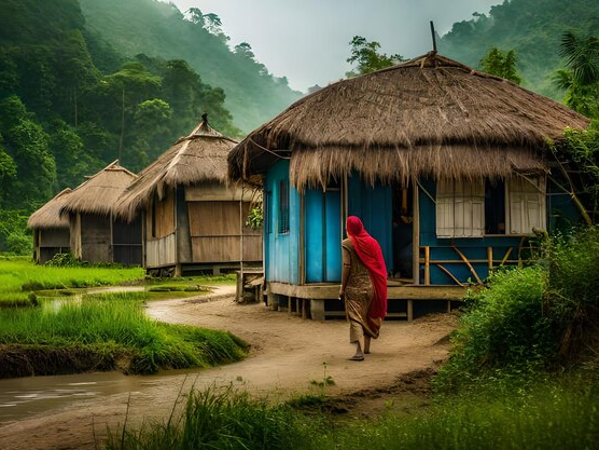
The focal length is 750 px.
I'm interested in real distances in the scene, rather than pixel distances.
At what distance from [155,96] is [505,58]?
30868mm

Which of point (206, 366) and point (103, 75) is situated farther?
point (103, 75)

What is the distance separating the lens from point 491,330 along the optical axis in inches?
256

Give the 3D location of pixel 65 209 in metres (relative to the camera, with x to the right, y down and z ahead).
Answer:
(-8.79, -0.57, 28.48)

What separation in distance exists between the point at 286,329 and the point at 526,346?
17.3 ft

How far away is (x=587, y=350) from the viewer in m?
5.72

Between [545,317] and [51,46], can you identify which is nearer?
[545,317]

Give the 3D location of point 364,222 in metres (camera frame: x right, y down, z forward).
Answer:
(1.06, -0.04, 12.23)

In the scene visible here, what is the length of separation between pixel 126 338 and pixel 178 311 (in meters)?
4.64

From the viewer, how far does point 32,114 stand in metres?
43.8

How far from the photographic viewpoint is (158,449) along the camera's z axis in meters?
4.19

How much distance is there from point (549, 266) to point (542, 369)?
102 cm

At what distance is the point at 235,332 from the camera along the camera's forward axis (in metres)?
10.6

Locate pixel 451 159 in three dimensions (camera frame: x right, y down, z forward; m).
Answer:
(2.30, -0.99, 11.32)

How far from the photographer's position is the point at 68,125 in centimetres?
4652

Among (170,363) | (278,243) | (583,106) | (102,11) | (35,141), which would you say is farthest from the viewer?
(102,11)

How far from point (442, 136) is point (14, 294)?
25.3ft

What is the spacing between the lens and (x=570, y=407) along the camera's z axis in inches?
171

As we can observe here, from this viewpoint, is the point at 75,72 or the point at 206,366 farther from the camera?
the point at 75,72

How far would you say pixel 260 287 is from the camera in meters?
15.6

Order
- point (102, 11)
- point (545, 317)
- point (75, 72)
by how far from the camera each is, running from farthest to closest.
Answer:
point (102, 11), point (75, 72), point (545, 317)

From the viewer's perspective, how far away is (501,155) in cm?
1150

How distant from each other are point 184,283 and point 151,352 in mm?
11683
